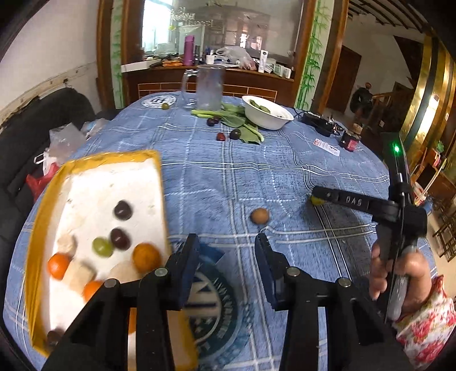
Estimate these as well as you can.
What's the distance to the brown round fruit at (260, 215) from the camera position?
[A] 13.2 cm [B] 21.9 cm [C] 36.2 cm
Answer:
B
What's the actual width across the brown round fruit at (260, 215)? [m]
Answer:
0.026 m
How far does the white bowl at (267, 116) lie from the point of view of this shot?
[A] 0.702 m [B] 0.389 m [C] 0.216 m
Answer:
B
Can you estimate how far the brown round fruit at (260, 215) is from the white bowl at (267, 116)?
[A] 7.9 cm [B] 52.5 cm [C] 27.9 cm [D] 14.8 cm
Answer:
C
